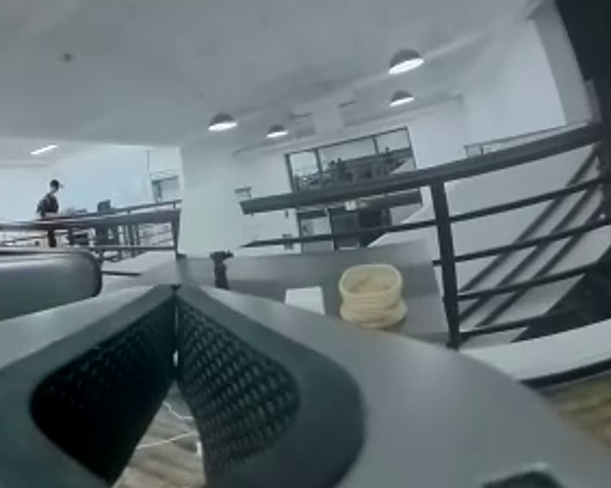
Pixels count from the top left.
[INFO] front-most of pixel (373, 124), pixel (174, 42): pixel (174, 42)
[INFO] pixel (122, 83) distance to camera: 4.18m
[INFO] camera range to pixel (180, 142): 5.57m
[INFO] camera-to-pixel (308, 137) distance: 6.50m
